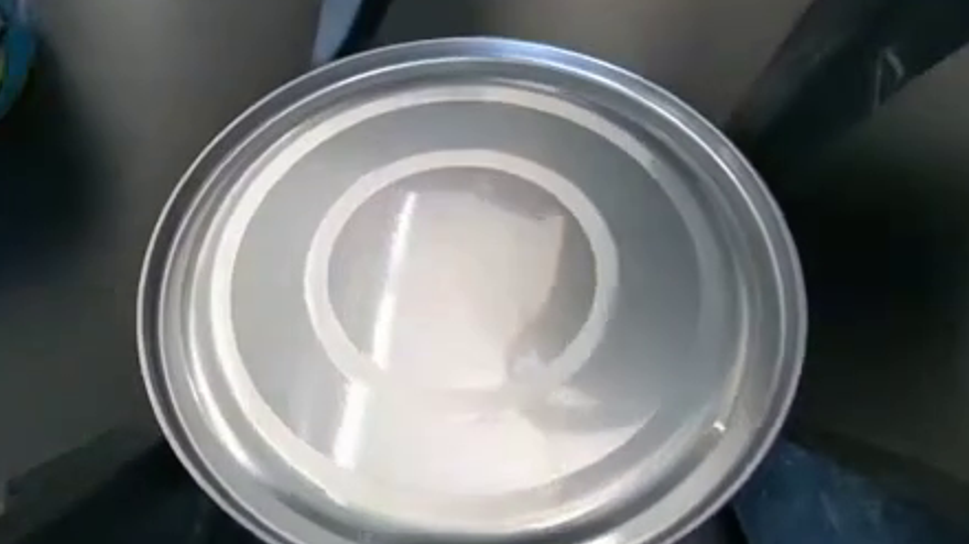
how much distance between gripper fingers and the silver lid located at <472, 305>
~0.030 m

